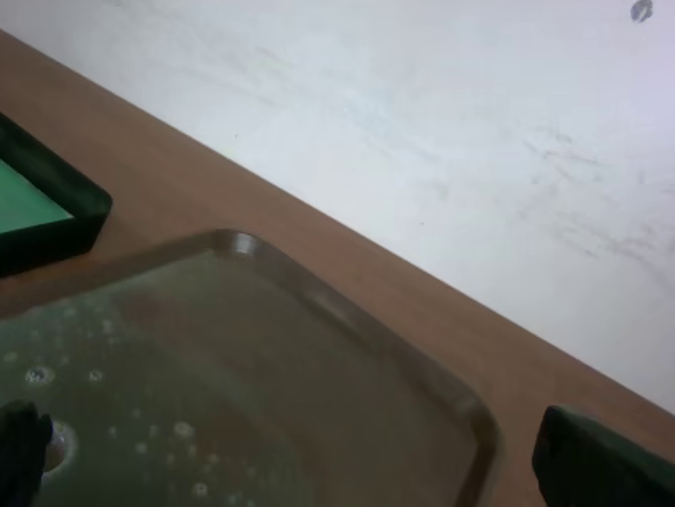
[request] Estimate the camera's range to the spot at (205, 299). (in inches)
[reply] Approx. 16.1 inches
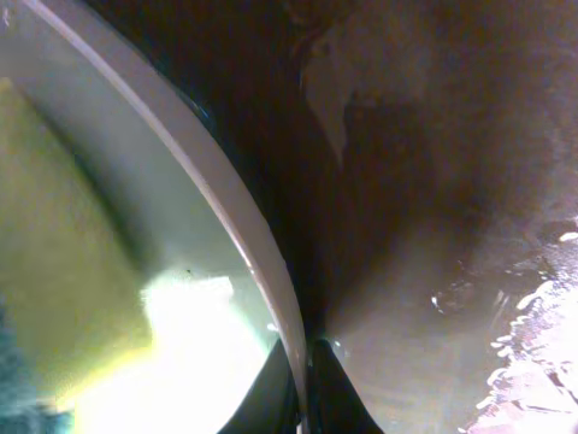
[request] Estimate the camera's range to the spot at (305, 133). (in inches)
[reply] Approx. 2.9 inches
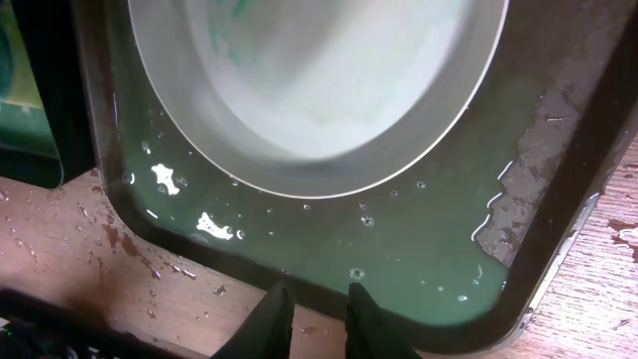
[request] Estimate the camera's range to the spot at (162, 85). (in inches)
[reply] Approx. 8.2 inches
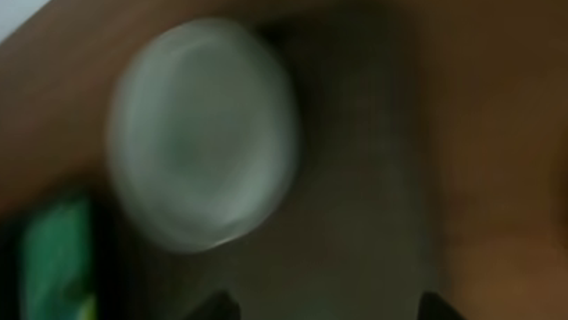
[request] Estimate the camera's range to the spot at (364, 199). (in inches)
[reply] Approx. 12.7 inches
